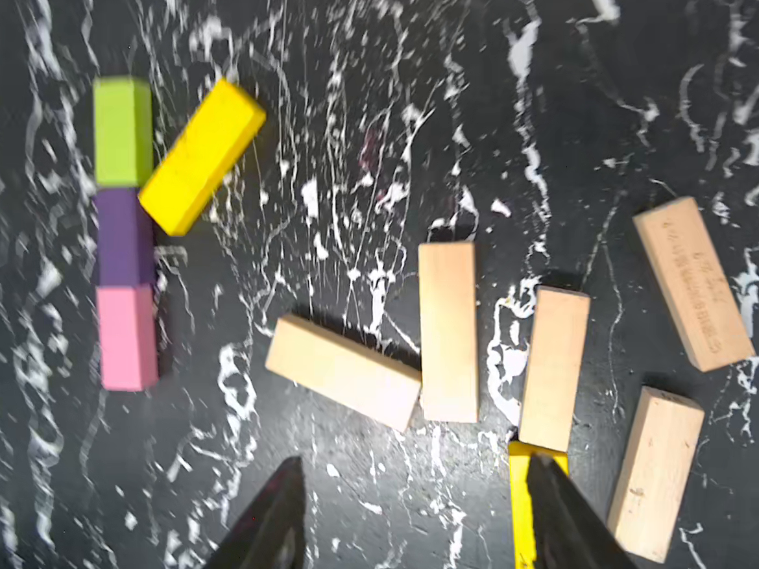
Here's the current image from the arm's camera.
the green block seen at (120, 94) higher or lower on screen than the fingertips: Higher.
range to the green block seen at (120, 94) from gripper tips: 28.7 centimeters.
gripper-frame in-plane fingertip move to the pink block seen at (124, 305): 18.8 centimeters left; 7.3 centimeters down.
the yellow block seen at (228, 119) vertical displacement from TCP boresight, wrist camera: 2.8 centimeters up.
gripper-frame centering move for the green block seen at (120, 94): 18.8 centimeters left; 3.8 centimeters up.
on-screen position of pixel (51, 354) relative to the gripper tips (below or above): Above.
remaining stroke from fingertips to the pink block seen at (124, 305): 16.1 centimeters.
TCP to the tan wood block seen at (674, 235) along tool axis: 12.4 centimeters.
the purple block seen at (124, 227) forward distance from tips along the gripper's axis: 18.1 centimeters.
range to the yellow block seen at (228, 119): 25.6 centimeters.
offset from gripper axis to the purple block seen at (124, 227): 18.7 centimeters left; 3.2 centimeters down.
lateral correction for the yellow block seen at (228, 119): Left.
